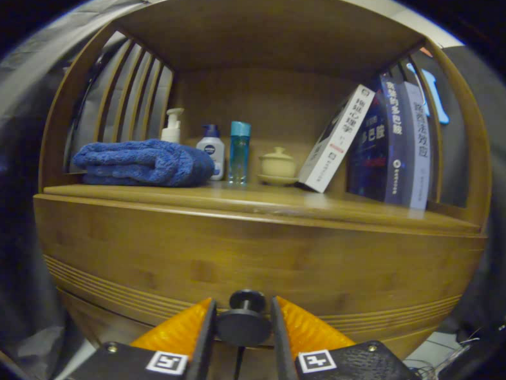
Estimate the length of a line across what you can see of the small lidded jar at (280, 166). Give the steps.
True size ~ 6.7 cm
Edge pixels: (260, 165), (296, 167)
Size in the image = sqrt((296 - 260)**2 + (167 - 165)**2) = 36 px
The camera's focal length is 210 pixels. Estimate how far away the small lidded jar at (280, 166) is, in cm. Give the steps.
Depth = focal length * true size / size in the image = 210 * 6.7 / 36 = 39.1 cm
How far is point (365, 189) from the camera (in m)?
0.337
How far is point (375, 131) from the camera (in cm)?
28.2
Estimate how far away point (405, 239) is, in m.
0.132
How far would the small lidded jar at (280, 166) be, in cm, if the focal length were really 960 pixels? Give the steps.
Depth = focal length * true size / size in the image = 960 * 6.7 / 36 = 178.7 cm
